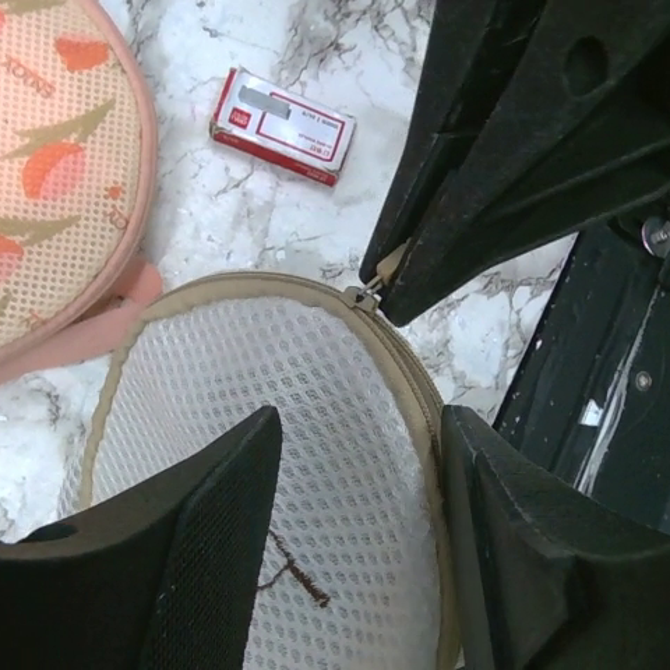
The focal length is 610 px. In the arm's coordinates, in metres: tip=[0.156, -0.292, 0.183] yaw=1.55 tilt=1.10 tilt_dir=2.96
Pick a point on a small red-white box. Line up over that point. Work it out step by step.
Small red-white box: pixel (274, 124)
Where the gripper would land: (360, 417)
Gap right in the picture ≈ -0.007 m
Gap up in the picture ≈ 0.165 m
Picture right, in the arm's axes = (cos(yaw), sin(yaw)) = (cos(1.55), sin(1.55)) = (0.021, 1.000)
Picture up, in the arm's axes = (-sin(yaw), cos(yaw)) = (-1.000, 0.021)
Move = gap right × picture right + gap up × picture up = -0.007 × (0.021, 1.000) + 0.165 × (-1.000, 0.021) = (-0.165, -0.004) m
Goal = tip + move = (0.156, -0.292) + (-0.165, -0.004) = (-0.009, -0.296) m
Distance to move = √((-0.165)² + (-0.004)²) = 0.165 m
Lined up before the move (within 0.02 m)? 0.165 ≥ 0.02, so no
